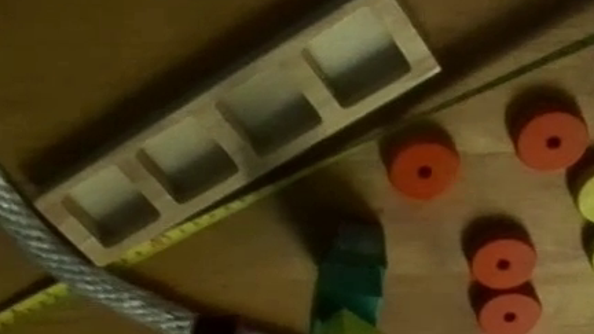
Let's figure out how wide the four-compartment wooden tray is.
5.6 centimetres.
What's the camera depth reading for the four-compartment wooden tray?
49.9 centimetres.
